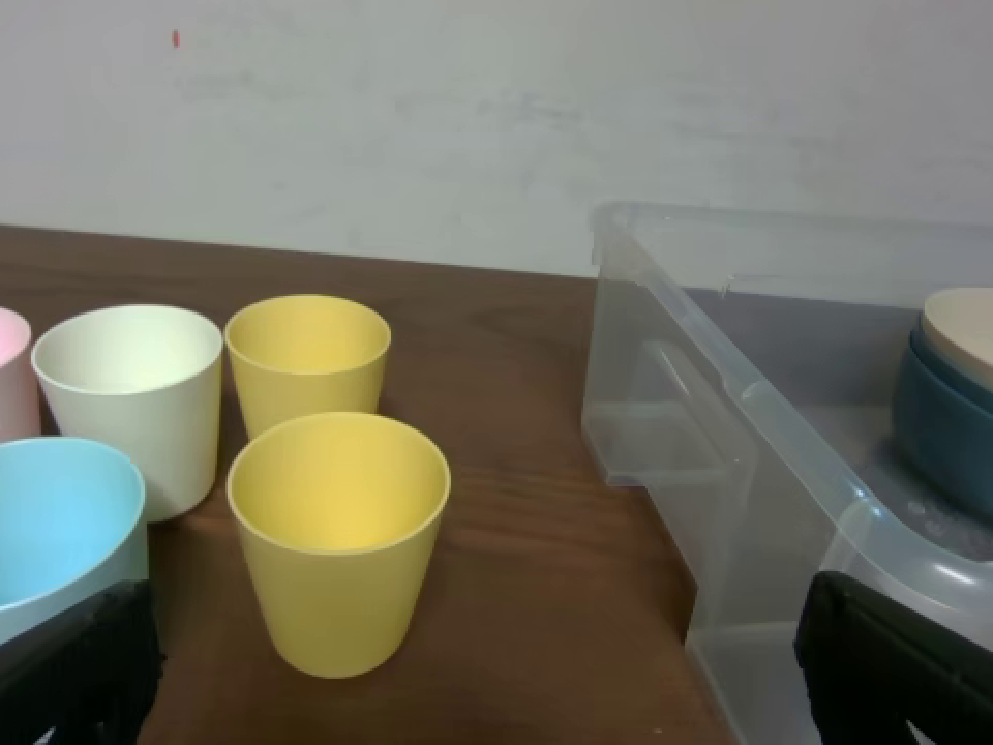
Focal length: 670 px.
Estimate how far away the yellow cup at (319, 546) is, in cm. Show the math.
Actual size ~ 9.7 cm
Edge pixels: (287, 661), (358, 414)
Apparent size = sqrt((358 - 287)**2 + (661 - 414)**2) = 257 px
Distance = focal length * actual size / apparent size = 670 * 9.7 / 257 = 25.3 cm
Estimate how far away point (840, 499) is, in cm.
17.6
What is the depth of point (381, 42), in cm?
51.0
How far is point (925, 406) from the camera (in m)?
0.370
